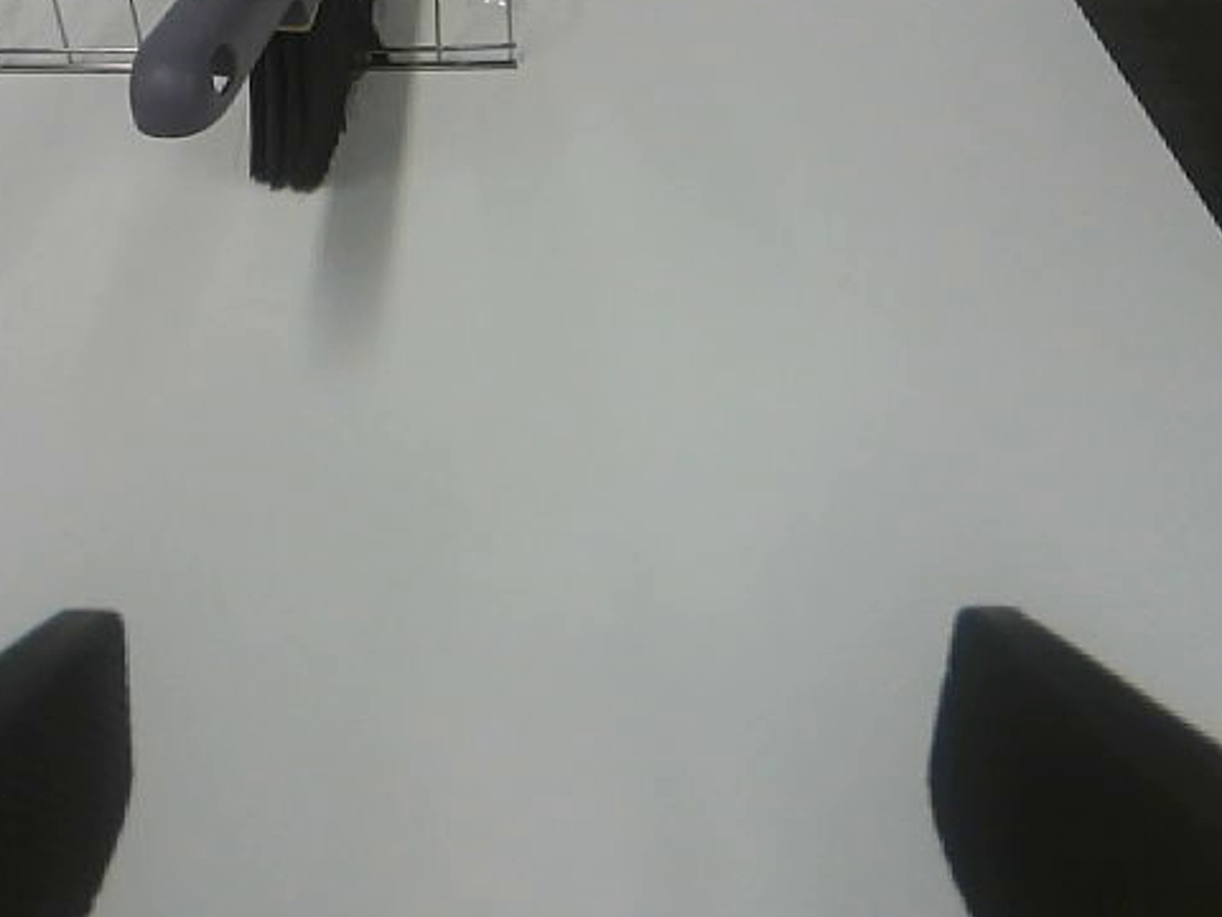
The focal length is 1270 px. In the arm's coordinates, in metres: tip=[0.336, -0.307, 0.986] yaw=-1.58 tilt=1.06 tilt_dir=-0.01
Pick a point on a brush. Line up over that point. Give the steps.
Brush: pixel (273, 16)
Going straight down, the gripper lands: below the picture
Gap right in the picture ≈ -0.079 m
Gap up in the picture ≈ 0.309 m
Picture right, in the arm's axes = (cos(yaw), sin(yaw)) = (cos(-1.58), sin(-1.58)) = (-0.009, -1.000)
Picture up, in the arm's axes = (-sin(yaw), cos(yaw)) = (1.000, -0.009)
Move = gap right × picture right + gap up × picture up = -0.079 × (-0.009, -1.000) + 0.309 × (1.000, -0.009) = (0.310, 0.076) m
New position = tip + move = (0.336, -0.307) + (0.310, 0.076) = (0.646, -0.231) m
Distance to move = √(0.310² + 0.076²) = 0.319 m
Lined up to begin with (within 0.02 m)? 0.319 ≥ 0.02, so no
